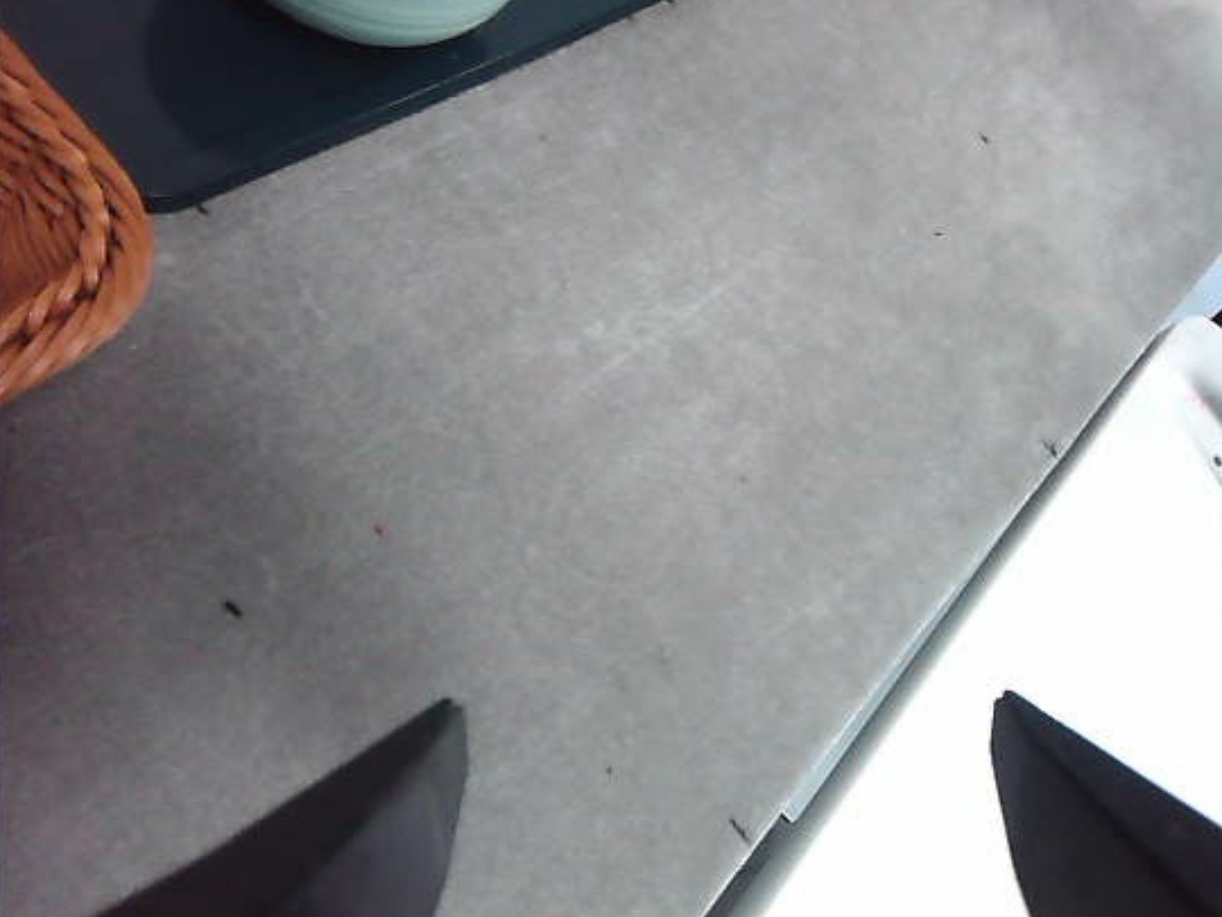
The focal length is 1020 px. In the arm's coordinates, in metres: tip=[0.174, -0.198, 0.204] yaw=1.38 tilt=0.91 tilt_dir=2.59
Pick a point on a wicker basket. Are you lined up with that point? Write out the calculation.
Wicker basket: pixel (69, 220)
Where the gripper would land, going straight down: (454, 883)
Error right in the picture ≈ -0.114 m
Error up in the picture ≈ 0.129 m
Picture right, in the arm's axes = (cos(yaw), sin(yaw)) = (cos(1.38), sin(1.38)) = (0.190, 0.982)
Picture up, in the arm's axes = (-sin(yaw), cos(yaw)) = (-0.982, 0.190)
Move = error right · picture right + error up · picture up = -0.114 · (0.190, 0.982) + 0.129 · (-0.982, 0.190) = (-0.148, -0.087) m
Goal = tip + move = (0.174, -0.198) + (-0.148, -0.087) = (0.026, -0.285) m
Distance to move = √((-0.148)² + (-0.087)²) = 0.172 m
Lined up (within 0.02 m)? 0.172 ≥ 0.02, so no
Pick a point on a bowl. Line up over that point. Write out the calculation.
Bowl: pixel (349, 1)
Where the gripper would land, going straight down: (454, 883)
Error right in the picture ≈ -0.069 m
Error up in the picture ≈ 0.237 m
Picture right, in the arm's axes = (cos(yaw), sin(yaw)) = (cos(1.38), sin(1.38)) = (0.190, 0.982)
Picture up, in the arm's axes = (-sin(yaw), cos(yaw)) = (-0.982, 0.190)
Move = error right · picture right + error up · picture up = -0.069 · (0.190, 0.982) + 0.237 · (-0.982, 0.190) = (-0.246, -0.023) m
Goal = tip + move = (0.174, -0.198) + (-0.246, -0.023) = (-0.072, -0.221) m
Distance to move = √((-0.246)² + (-0.023)²) = 0.247 m
Lined up already (within 0.02 m)? 0.247 ≥ 0.02, so no
